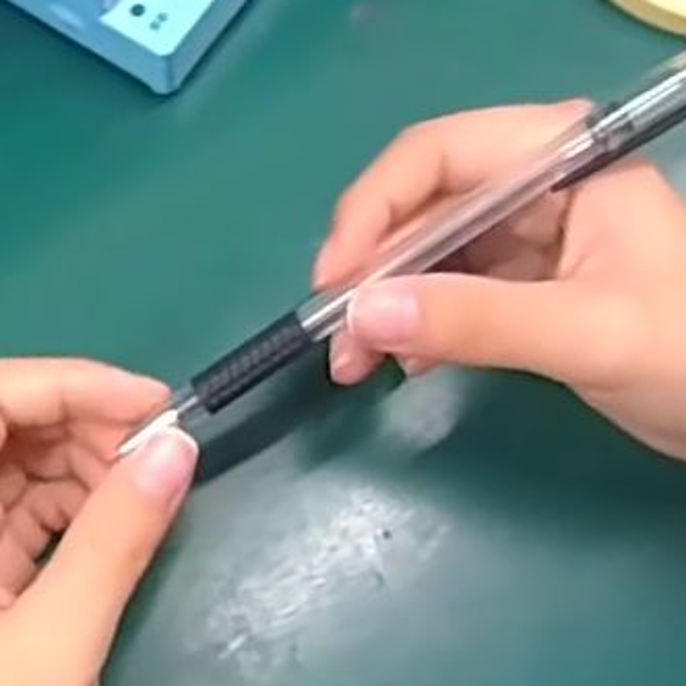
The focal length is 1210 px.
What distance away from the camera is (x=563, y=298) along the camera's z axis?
25.6 cm

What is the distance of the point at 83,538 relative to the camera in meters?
0.258

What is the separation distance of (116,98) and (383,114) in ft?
0.266

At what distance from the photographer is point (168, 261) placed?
1.192 feet

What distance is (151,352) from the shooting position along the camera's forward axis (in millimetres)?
362

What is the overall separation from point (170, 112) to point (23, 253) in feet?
0.201

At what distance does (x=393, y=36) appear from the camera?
0.370 m

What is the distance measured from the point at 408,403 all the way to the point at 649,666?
0.090 m

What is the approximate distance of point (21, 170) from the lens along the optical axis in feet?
1.155

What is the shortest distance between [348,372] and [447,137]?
5.7 cm

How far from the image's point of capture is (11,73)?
13.81 inches

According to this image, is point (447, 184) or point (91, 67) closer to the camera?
point (447, 184)

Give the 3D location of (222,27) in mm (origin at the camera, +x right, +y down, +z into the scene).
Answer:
(-37, -97, 364)

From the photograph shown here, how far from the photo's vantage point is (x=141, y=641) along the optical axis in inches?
12.27

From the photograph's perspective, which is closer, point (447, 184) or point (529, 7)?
point (447, 184)

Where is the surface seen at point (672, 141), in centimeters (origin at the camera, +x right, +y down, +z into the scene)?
(10.0, -6.2, 37.5)

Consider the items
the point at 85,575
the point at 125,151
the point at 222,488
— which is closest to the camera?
the point at 85,575

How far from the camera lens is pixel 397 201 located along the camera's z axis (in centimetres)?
26.9

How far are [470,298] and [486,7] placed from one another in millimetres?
148

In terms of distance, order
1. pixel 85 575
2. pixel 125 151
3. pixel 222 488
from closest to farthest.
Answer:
pixel 85 575 → pixel 222 488 → pixel 125 151

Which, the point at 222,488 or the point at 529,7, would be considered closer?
the point at 222,488

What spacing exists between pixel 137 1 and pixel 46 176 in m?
0.060

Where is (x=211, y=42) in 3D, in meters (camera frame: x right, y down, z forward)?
(-0.040, -0.092, 0.363)
